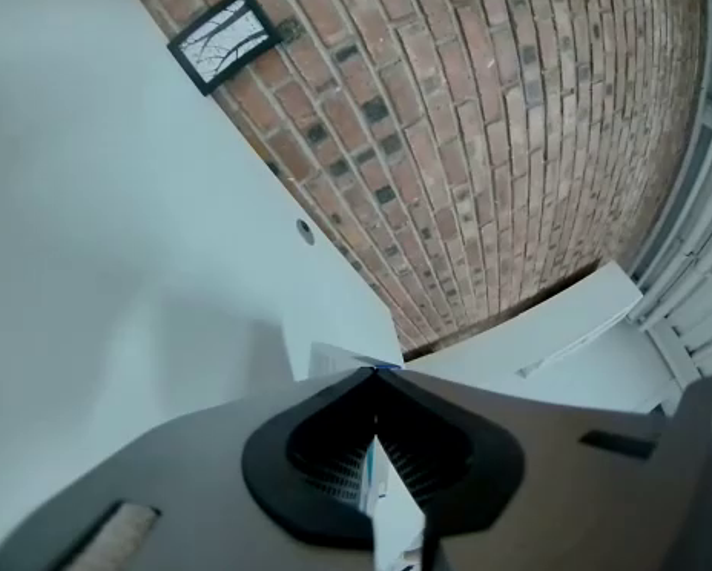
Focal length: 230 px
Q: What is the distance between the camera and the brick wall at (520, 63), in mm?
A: The brick wall at (520, 63) sits about 274 millimeters away.
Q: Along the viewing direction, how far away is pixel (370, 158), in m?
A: 0.432 meters, roughly.
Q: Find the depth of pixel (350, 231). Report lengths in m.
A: Its depth is about 0.575 meters.
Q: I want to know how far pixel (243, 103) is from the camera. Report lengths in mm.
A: Looks like 313 millimeters.
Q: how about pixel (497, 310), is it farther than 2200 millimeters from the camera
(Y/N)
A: N
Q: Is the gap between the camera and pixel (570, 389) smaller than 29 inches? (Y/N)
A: N
